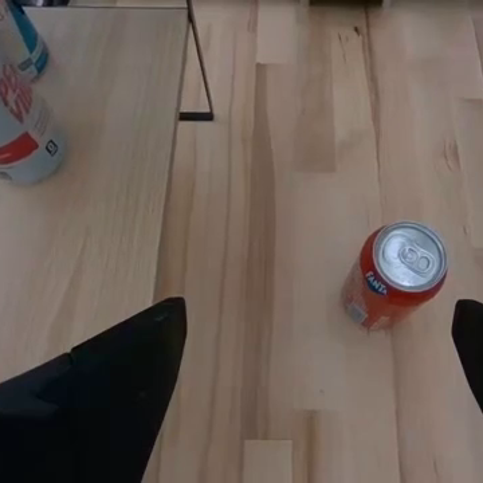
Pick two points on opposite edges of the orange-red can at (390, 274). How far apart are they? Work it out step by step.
Physical size ≈ 5.9 cm
Edges: (359, 259), (433, 296)
Size in the image = sqrt((433 - 359)^2 + (296 - 259)^2) = 83 px
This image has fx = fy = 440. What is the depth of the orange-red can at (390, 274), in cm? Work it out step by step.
Depth = focal length * physical size / size in the image = 440 * 5.9 / 83 = 31.3 cm
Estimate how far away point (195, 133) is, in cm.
49.3
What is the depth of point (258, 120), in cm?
50.1
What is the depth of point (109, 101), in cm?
32.9
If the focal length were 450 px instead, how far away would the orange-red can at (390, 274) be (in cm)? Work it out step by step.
Depth = focal length * physical size / size in the image = 450 * 5.9 / 83 = 32.0 cm
